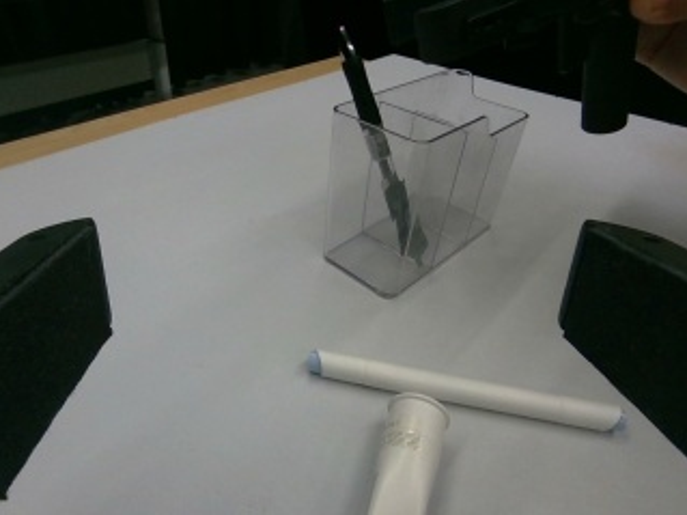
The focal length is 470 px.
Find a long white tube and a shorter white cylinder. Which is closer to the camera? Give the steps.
Long white tube: pixel (550, 408), depth ≈ 21.7 cm
Shorter white cylinder: pixel (416, 423), depth ≈ 19.1 cm
Comparison: 19.1 < 21.7
Answer: shorter white cylinder
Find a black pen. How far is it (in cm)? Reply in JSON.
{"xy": [414, 242], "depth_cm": 26.6}
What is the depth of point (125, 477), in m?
0.19
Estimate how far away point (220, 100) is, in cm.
59.4
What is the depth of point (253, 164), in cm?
42.0
